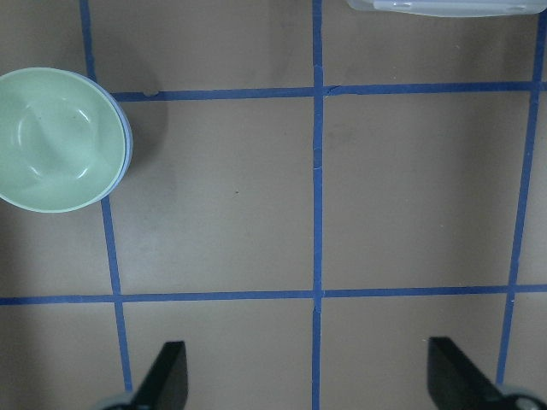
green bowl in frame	True
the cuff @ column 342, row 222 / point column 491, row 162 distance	Cuff not visible
